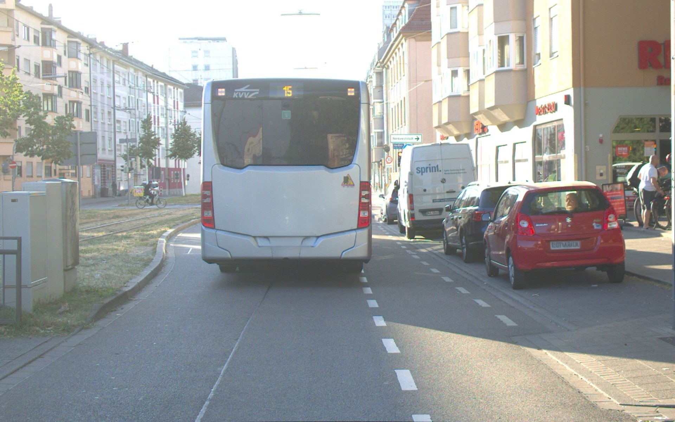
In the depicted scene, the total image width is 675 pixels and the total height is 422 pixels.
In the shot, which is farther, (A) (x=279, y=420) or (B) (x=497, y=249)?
(B) (x=497, y=249)

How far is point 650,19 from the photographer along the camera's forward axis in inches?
1347

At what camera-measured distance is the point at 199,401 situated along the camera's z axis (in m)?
8.48

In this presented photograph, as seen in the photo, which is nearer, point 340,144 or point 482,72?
point 340,144

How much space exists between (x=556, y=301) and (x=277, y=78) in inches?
204

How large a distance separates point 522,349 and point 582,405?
2839 millimetres

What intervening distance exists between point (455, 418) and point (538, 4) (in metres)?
34.1

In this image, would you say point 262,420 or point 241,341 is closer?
point 262,420

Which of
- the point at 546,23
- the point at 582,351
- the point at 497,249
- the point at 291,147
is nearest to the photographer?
the point at 582,351

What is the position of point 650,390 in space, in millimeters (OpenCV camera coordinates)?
(2302, 1336, 8810)

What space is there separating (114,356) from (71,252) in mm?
4255

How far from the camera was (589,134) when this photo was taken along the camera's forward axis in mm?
34245

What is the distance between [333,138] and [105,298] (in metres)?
4.34

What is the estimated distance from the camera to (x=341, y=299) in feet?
52.2

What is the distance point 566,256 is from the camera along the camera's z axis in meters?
16.5

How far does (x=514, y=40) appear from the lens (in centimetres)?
4218

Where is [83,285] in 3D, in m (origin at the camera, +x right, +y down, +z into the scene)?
(-3.19, 0.99, 15.28)

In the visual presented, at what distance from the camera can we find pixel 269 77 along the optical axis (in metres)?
17.4

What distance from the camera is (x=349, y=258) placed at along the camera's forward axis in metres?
17.4

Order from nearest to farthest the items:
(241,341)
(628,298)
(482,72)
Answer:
(241,341)
(628,298)
(482,72)

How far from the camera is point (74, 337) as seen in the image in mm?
11740

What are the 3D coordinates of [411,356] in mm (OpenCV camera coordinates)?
(683, 1329, 10778)

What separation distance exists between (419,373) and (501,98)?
3322 centimetres
